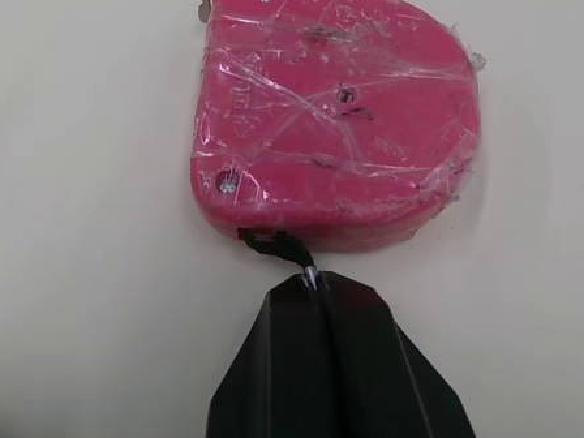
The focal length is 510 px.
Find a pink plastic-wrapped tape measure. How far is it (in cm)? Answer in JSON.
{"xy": [339, 110], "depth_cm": 10.2}
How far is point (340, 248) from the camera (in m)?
0.11
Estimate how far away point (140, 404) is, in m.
0.09
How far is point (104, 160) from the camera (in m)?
0.12
